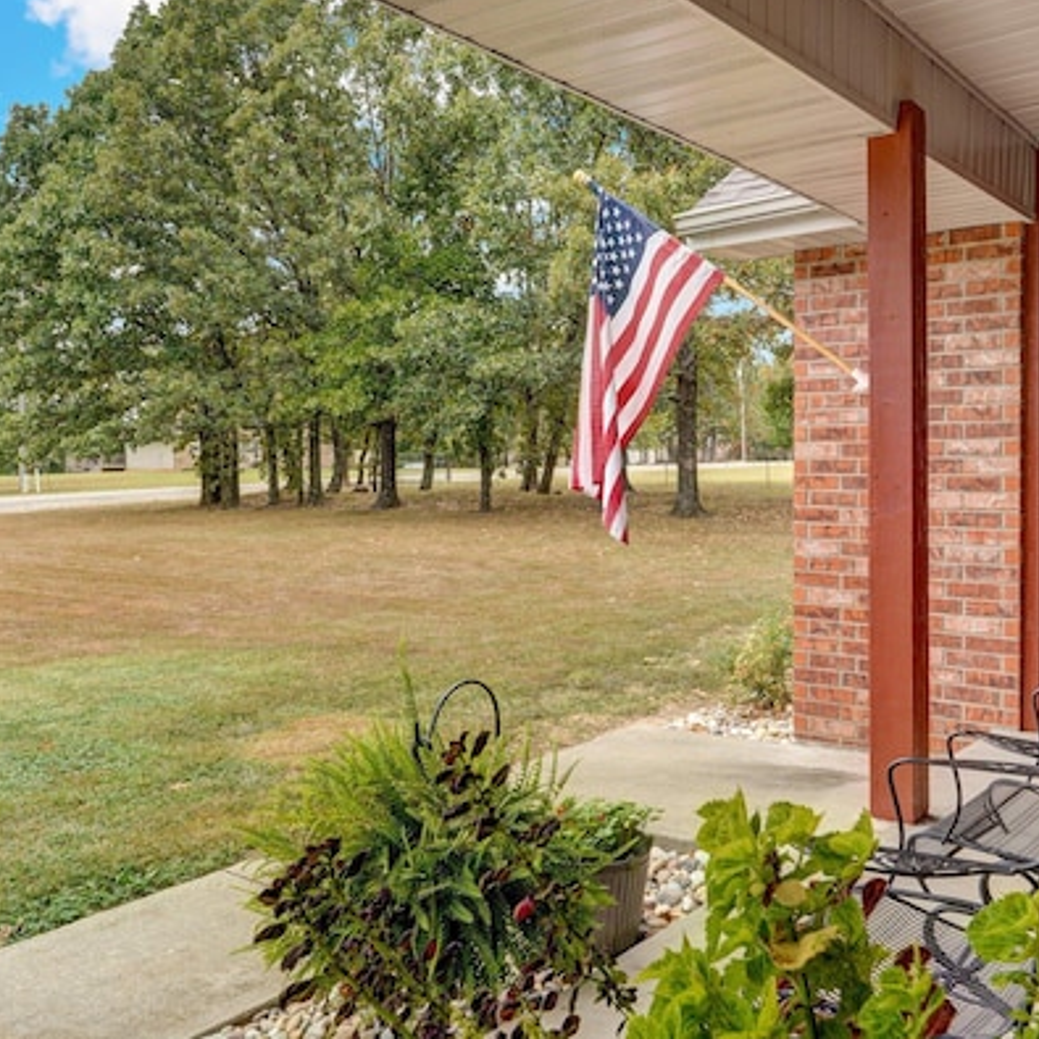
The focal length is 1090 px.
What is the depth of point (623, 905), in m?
2.693
